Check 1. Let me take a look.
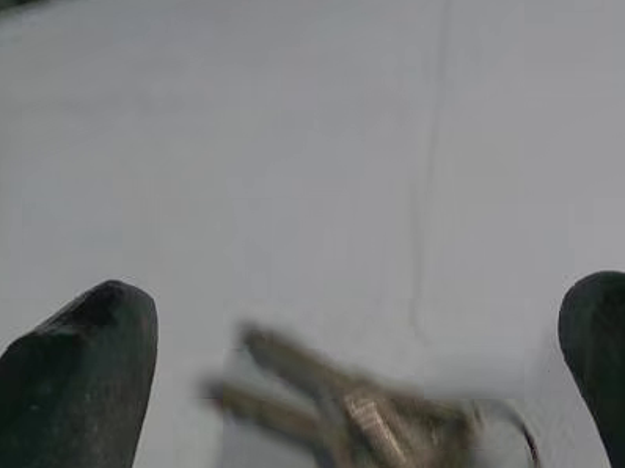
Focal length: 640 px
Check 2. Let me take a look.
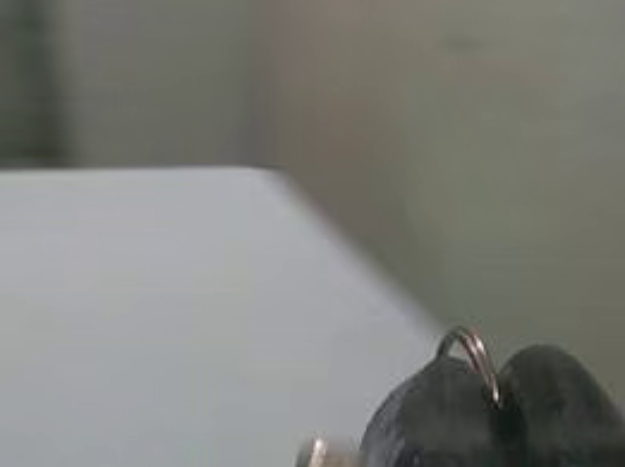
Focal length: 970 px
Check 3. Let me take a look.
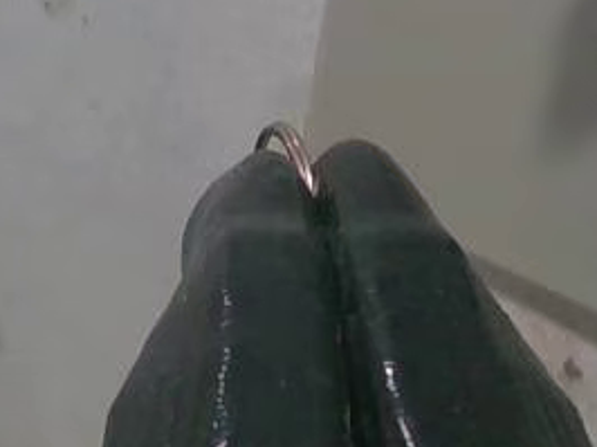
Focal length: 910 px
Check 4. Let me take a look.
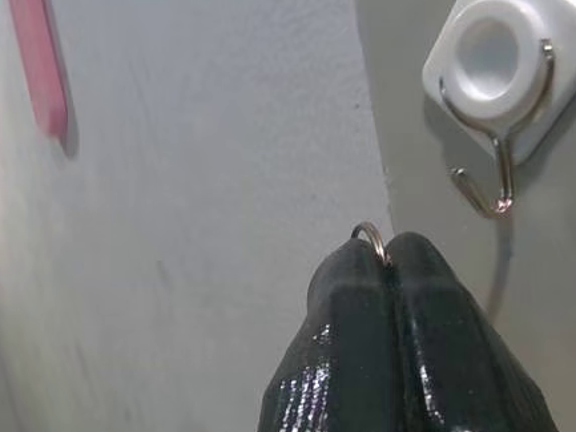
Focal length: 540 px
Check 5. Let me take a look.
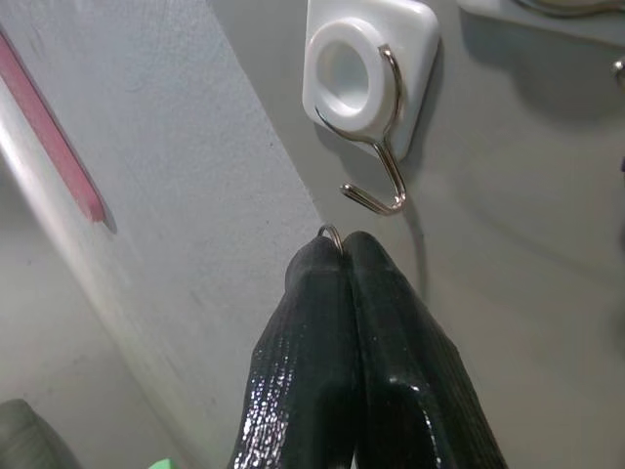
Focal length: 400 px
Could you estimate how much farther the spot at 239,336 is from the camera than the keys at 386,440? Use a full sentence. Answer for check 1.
The spot at 239,336 is more remote from the camera than the keys at 386,440 by 0.023 m.

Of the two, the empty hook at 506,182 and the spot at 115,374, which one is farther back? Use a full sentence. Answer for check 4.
Comparing the spot at 115,374 and the empty hook at 506,182, the more distant object is the spot at 115,374.

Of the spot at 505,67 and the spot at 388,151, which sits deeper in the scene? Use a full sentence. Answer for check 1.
Of the spot at 505,67 and the spot at 388,151, the one sitting further away is the spot at 505,67.

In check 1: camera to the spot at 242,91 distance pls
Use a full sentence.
Measured from the camera, the spot at 242,91 is 0.226 m away.

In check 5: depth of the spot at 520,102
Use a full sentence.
The spot at 520,102 appears at a camera distance of 0.077 m.

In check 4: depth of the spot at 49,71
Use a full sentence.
The camera is separated from the spot at 49,71 by 0.468 m.

